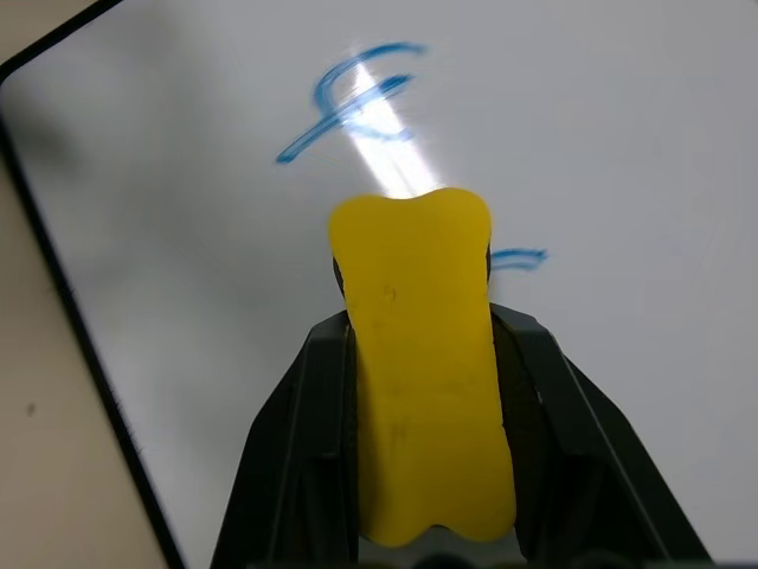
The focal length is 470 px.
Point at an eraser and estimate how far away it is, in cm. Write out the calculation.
Location: (422, 356)
Opposite edges: (407, 199), (436, 524)
Apparent size = √((436 - 407)² + (524 - 199)²) = 326 px
Physical size ≈ 6.0 cm
Distance = focal length · physical size / apparent size = 470 · 6.0 / 326 = 8.7 cm
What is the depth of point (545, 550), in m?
0.068
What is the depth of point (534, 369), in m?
0.072
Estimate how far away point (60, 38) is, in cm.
14.3
